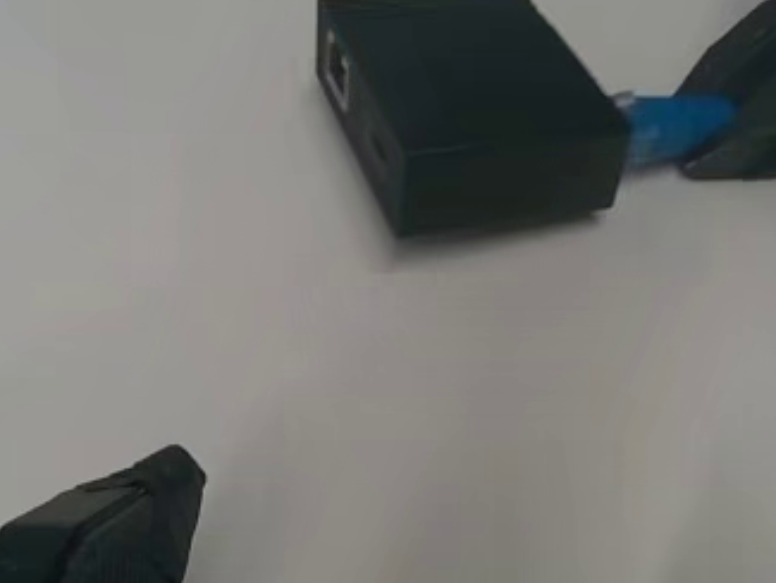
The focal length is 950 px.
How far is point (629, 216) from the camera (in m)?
0.198
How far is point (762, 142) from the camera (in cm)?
19.9
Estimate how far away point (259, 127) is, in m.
0.207
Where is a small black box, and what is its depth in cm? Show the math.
Position in the image: (476, 120)
Endpoints: (339, 119), (603, 92)
Size in the image = sqrt((603 - 339)**2 + (119 - 92)**2) = 265 px
Actual size ~ 5.4 cm
Distance = focal length * actual size / size in the image = 950 * 5.4 / 265 = 19.4 cm
